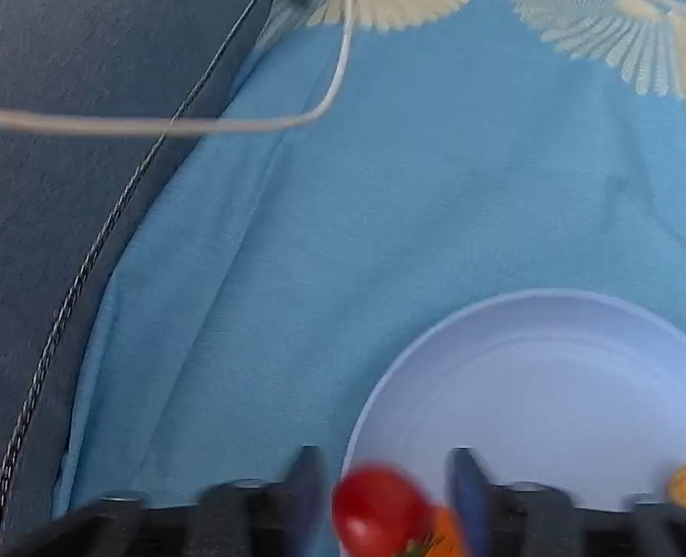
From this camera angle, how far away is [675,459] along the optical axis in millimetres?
216

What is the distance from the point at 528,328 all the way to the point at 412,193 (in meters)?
0.10

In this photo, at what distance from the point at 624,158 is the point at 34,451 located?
0.36 metres

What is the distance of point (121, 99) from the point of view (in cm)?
24.5

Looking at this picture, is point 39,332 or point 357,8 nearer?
point 39,332

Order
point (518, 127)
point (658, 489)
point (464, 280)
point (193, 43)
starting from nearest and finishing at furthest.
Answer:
point (658, 489)
point (464, 280)
point (193, 43)
point (518, 127)

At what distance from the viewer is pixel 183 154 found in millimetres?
312

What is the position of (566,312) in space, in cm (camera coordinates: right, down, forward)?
(10.3, 1.5, 24.6)

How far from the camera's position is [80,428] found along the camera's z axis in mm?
230

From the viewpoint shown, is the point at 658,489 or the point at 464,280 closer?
the point at 658,489

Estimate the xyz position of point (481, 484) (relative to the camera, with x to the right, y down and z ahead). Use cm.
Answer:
(2.8, 4.1, 10.6)

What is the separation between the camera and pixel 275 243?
0.29 metres

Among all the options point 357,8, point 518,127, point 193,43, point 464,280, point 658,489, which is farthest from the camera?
point 357,8

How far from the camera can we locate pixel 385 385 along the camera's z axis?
0.727ft

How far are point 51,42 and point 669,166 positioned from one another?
14.12 inches

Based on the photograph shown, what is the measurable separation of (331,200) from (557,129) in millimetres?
156

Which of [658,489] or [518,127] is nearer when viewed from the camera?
[658,489]

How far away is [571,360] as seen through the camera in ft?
0.80

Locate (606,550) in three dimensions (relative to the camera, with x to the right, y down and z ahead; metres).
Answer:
(0.046, 0.047, 0.083)

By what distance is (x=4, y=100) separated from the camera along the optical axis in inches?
7.09

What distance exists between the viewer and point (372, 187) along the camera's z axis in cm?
31.1

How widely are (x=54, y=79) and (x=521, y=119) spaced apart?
27.4 cm

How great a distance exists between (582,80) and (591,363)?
22.9 cm
